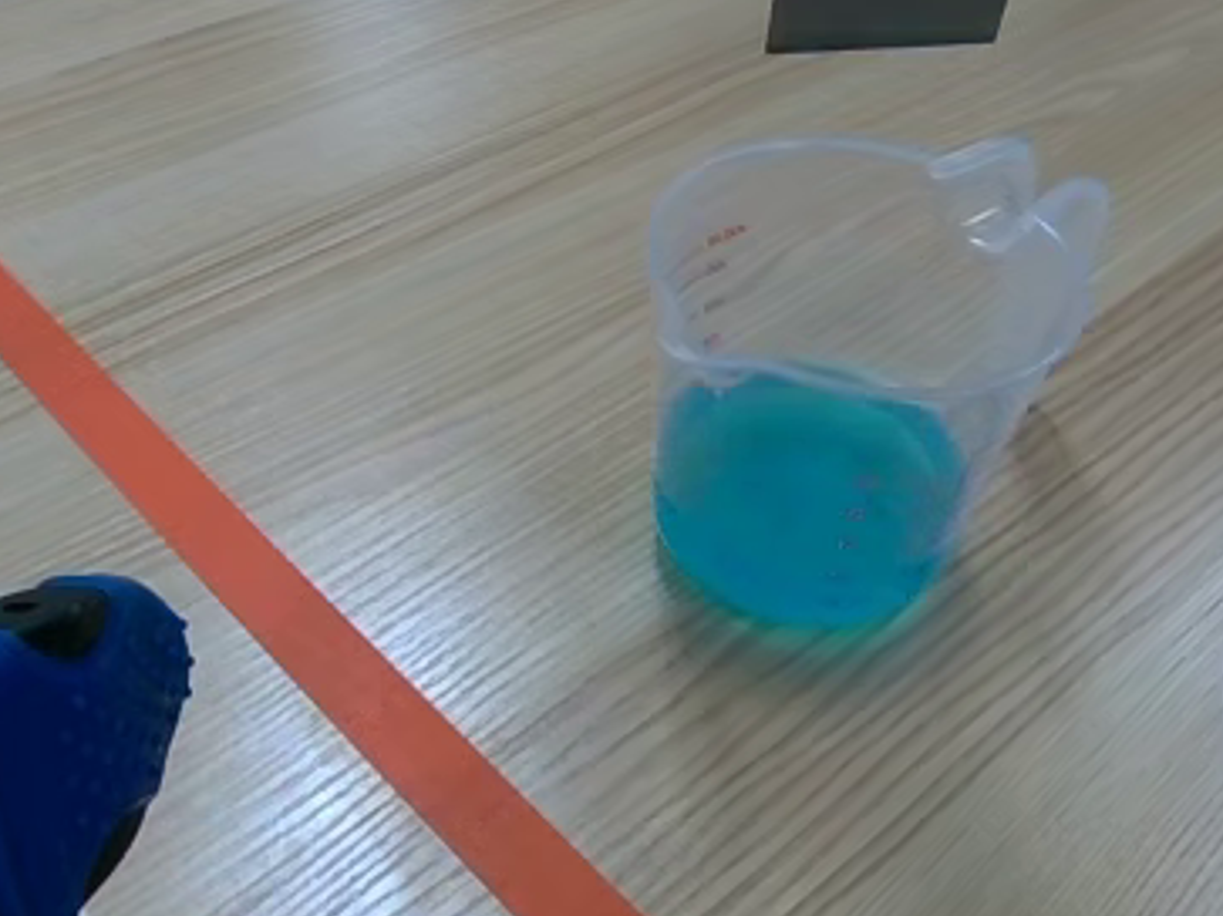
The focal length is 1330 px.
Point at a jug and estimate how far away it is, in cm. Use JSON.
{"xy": [870, 304], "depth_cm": 33.4}
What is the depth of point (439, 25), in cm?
51.6
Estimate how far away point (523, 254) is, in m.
0.419
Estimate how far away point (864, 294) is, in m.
0.333
